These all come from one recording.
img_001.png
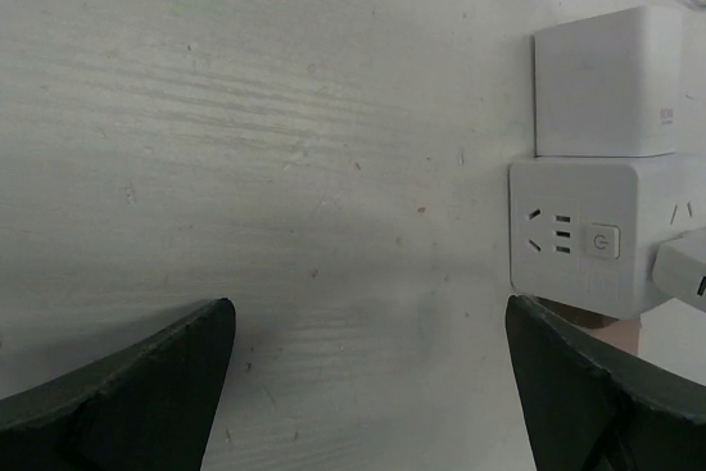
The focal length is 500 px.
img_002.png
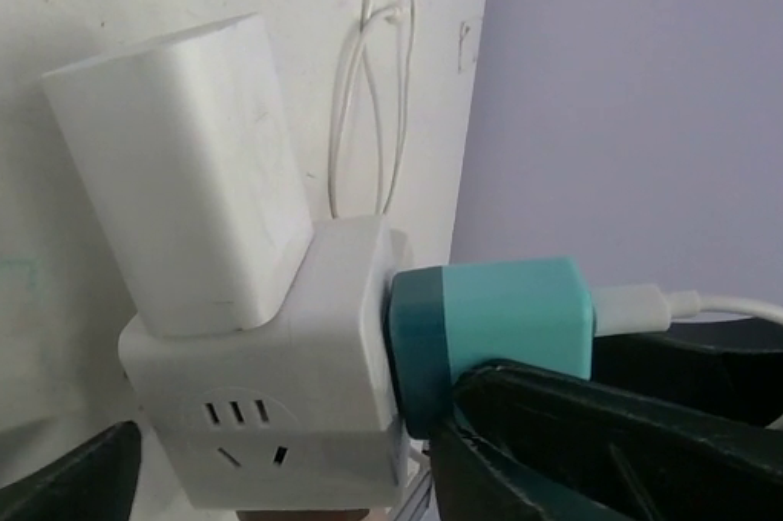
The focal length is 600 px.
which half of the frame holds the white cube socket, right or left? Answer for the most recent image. Left.
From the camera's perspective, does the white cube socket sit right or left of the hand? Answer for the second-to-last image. Right.
